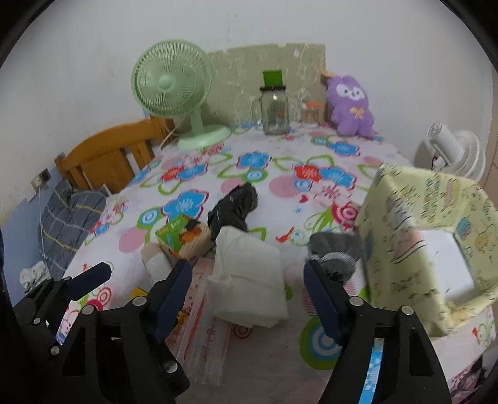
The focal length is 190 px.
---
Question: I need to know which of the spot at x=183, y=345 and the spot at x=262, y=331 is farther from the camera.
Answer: The spot at x=262, y=331.

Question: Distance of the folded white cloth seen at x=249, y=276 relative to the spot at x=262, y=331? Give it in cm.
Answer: About 6.1 cm.

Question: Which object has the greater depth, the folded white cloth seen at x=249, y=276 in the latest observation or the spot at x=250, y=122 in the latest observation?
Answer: The spot at x=250, y=122 in the latest observation.

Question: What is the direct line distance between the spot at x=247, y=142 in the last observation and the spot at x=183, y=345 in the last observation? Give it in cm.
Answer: About 47.8 cm.

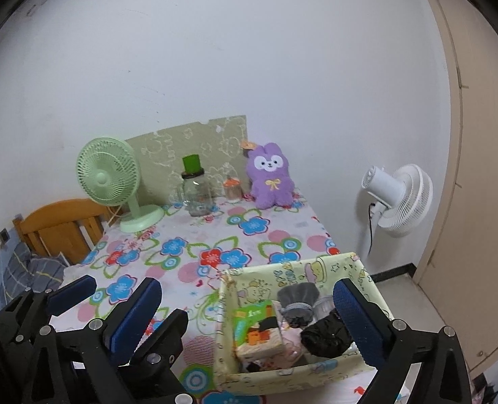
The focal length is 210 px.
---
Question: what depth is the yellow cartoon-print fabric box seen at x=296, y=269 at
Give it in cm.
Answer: About 27.4 cm.

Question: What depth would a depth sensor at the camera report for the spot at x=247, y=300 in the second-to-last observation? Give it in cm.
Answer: About 13.5 cm.

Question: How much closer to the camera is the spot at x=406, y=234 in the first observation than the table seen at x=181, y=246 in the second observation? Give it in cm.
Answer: 41.0 cm.

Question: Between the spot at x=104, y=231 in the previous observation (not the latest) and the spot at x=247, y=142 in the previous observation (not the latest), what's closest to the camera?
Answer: The spot at x=104, y=231 in the previous observation (not the latest).

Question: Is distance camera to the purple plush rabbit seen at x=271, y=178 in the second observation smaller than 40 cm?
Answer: Nope.

